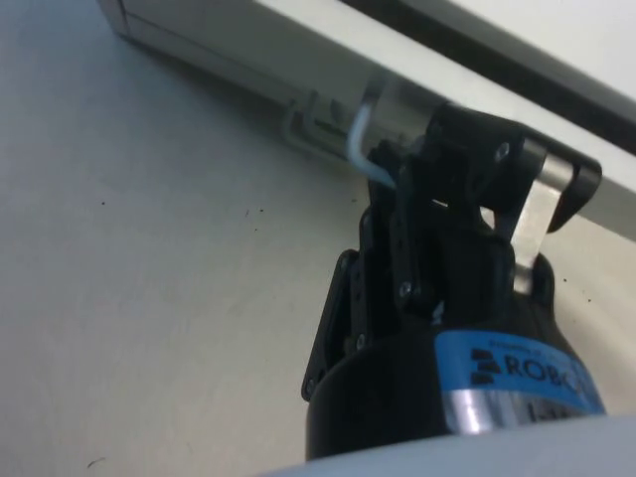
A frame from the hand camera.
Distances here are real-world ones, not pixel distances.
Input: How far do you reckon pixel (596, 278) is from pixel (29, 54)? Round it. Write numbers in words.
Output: fifty-four centimetres
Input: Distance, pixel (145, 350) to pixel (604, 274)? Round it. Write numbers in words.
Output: forty-four centimetres
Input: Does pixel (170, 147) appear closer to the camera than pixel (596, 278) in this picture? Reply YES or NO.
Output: YES
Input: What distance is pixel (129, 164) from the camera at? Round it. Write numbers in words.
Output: forty-nine centimetres
